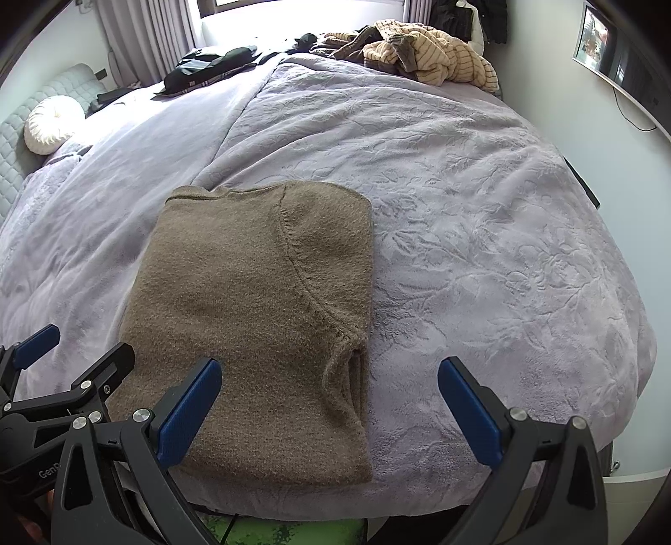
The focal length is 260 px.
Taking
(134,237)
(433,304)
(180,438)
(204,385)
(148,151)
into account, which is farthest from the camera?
(148,151)

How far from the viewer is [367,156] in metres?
0.33

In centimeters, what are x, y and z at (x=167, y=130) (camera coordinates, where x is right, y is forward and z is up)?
(-35.0, 40.0, 33.5)

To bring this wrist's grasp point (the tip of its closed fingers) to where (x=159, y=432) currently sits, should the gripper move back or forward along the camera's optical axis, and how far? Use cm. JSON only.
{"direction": "back", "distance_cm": 7.3}

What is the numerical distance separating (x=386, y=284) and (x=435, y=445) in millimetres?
141

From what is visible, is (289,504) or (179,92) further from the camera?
(179,92)

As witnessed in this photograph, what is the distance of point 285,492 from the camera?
133 mm

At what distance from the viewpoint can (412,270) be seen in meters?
0.23

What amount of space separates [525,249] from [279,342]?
0.28 m

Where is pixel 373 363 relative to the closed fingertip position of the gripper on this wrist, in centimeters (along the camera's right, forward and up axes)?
(3.2, 5.8, -2.3)

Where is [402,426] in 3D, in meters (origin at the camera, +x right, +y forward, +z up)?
(0.050, 0.151, -0.095)

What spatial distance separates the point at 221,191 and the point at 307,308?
0.21m

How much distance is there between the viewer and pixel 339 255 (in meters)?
0.19

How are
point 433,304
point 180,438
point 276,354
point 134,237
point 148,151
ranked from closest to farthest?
point 180,438 < point 276,354 < point 433,304 < point 134,237 < point 148,151

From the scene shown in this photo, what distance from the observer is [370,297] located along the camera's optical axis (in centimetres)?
17.9

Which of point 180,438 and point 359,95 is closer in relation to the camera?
point 180,438

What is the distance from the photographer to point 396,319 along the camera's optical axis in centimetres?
20.8

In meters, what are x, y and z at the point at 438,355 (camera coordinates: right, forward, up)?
(0.083, 0.179, -0.053)

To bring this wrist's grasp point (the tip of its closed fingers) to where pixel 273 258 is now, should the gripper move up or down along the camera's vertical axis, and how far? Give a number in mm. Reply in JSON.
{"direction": "up", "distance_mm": 58}

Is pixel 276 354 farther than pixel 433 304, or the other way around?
pixel 433 304

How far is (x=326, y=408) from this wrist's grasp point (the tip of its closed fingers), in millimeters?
43

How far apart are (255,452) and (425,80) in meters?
0.82

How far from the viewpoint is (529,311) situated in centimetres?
19.1

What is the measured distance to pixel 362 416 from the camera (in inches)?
5.97

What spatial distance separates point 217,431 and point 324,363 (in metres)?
0.08

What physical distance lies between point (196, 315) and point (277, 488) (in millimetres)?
138

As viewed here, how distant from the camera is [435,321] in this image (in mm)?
201
